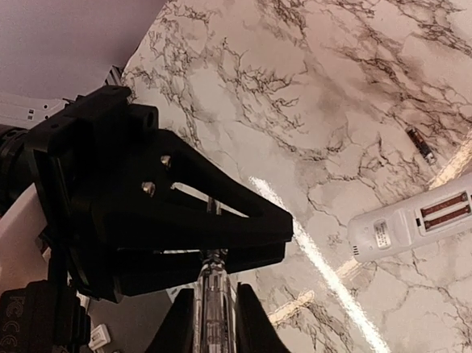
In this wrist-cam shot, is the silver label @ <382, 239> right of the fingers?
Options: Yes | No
Yes
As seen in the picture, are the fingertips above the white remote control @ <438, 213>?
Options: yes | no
no
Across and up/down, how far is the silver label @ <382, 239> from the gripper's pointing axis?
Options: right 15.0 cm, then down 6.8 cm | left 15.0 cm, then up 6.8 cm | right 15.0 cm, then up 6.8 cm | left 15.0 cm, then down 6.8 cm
right 15.0 cm, then down 6.8 cm
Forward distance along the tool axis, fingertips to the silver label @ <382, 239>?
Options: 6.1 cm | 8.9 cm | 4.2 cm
8.9 cm
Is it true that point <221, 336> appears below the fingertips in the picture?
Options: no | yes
yes
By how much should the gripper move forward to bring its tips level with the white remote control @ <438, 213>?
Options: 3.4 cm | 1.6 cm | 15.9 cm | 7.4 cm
7.4 cm
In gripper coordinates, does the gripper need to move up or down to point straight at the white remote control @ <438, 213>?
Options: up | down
down
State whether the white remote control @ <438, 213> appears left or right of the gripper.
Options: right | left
right
